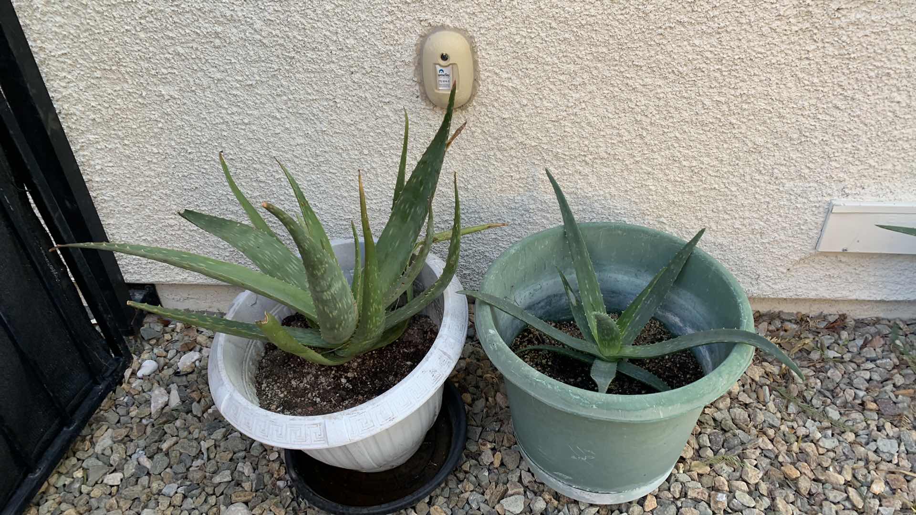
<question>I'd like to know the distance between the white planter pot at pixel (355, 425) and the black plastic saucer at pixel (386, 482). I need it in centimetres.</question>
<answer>26.9 centimetres</answer>
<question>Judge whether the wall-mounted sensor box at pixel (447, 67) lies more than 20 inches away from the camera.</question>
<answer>yes</answer>
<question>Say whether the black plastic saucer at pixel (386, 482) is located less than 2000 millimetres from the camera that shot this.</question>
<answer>yes</answer>
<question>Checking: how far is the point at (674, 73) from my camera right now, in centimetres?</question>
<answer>101.3 centimetres</answer>
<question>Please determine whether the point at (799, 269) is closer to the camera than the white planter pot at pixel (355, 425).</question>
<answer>no</answer>
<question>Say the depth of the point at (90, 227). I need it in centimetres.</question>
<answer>120.6 centimetres</answer>
